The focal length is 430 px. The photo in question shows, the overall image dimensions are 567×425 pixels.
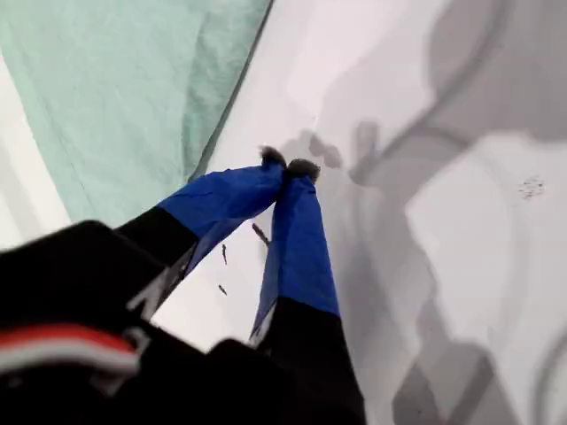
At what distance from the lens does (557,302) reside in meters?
0.140

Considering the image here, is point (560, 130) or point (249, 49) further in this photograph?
point (249, 49)

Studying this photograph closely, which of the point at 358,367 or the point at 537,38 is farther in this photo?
the point at 358,367

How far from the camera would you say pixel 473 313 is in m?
0.156

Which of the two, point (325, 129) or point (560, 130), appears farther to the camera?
point (325, 129)

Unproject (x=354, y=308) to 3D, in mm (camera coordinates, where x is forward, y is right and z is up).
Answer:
(186, 32, -41)

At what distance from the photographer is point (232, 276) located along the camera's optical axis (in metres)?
0.223

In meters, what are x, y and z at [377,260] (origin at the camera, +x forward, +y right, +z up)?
(0.173, 0.039, -0.019)

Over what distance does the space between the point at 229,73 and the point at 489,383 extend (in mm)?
158

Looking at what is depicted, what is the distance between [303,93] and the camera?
17.0 cm

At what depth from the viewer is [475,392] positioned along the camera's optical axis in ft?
0.537

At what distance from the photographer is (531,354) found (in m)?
0.149

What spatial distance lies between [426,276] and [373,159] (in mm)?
48

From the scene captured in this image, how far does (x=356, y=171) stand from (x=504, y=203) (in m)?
0.052

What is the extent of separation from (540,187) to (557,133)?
1.7 cm

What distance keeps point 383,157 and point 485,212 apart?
1.54 inches

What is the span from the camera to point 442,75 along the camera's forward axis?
0.140 meters

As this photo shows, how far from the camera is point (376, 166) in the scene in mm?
161

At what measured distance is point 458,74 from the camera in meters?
0.137

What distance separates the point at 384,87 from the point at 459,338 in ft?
0.314

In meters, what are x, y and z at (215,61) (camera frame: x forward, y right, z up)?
(0.185, -0.028, 0.064)
